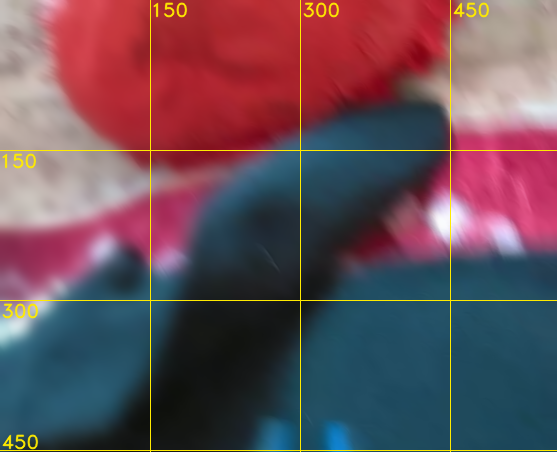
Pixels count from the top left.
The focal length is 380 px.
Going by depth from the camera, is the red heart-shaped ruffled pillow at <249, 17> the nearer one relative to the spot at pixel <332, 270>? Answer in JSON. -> {"estimate": false}
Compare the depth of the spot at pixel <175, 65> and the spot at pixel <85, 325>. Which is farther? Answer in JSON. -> {"estimate": "spot at pixel <175, 65>"}
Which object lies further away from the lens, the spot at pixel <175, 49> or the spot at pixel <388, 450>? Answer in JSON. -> {"estimate": "spot at pixel <175, 49>"}
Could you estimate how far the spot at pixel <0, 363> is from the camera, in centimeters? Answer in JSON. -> {"estimate_cm": 30.4}
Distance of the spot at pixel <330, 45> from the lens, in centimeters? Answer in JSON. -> {"estimate_cm": 30.8}
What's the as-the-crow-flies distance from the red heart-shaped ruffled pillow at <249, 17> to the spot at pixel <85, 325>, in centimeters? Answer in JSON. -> {"estimate_cm": 27.1}
